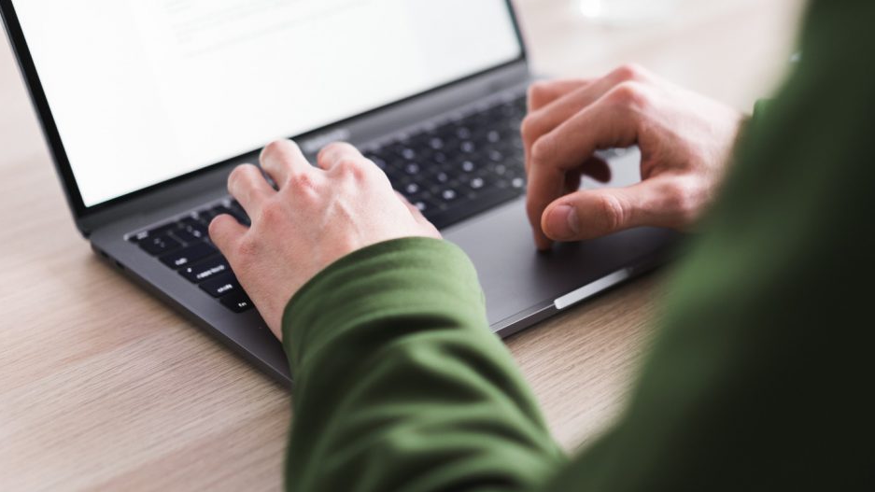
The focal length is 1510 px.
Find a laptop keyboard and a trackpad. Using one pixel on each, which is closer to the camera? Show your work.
Laptop keyboard: pixel (412, 167), depth ≈ 95.4 cm
Trackpad: pixel (554, 267), depth ≈ 84.0 cm
Depths: 84.0 < 95.4
Closer: trackpad
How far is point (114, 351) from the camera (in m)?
0.816
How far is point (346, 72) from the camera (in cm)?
99.7
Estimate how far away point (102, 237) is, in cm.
89.6
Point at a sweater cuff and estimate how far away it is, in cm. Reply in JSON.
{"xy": [380, 292], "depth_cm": 68.5}
